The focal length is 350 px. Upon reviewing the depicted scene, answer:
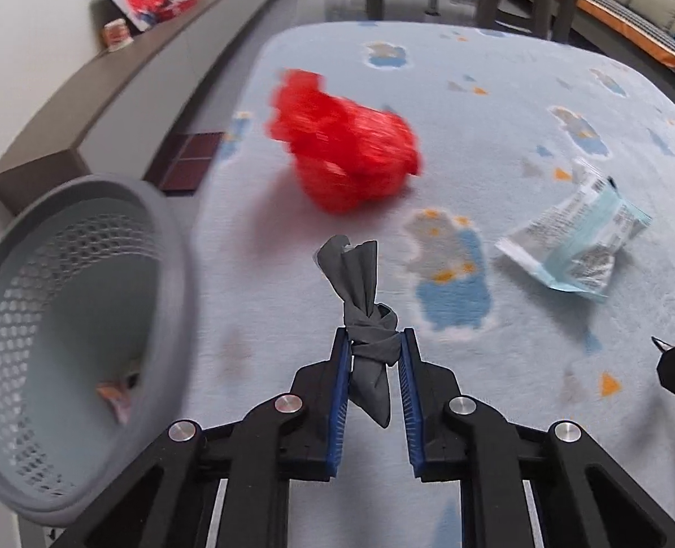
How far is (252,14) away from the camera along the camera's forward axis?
124.7 centimetres

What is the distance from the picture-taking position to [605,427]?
0.431 feet

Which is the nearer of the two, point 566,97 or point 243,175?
point 243,175

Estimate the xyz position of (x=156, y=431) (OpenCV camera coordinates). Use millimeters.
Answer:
(-88, 76, 137)

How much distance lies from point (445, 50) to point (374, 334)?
40.7 cm

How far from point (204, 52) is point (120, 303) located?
34.98 inches

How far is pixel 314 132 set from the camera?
17.3 centimetres

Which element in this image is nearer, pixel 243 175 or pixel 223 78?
pixel 243 175

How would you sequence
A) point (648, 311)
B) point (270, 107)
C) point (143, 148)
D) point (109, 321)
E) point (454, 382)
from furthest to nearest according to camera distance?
point (143, 148), point (109, 321), point (270, 107), point (648, 311), point (454, 382)

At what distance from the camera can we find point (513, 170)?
234mm

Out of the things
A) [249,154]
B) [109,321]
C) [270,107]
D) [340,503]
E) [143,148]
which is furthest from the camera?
[143,148]

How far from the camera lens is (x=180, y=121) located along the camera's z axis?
3.463 feet

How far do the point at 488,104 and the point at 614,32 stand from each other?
6.199ft

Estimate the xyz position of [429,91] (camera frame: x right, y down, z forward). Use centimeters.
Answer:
(8.7, -17.9, 29.7)

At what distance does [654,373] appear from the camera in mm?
140

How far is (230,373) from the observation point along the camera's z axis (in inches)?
6.49

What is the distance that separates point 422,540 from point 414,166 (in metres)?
0.212

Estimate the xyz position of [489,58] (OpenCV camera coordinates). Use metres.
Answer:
(0.190, -0.277, 0.351)

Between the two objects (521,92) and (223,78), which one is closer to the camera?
(521,92)

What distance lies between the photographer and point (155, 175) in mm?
898

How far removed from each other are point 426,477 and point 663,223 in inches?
12.09

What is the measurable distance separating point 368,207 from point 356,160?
4.0 centimetres

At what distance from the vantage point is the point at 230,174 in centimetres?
24.3
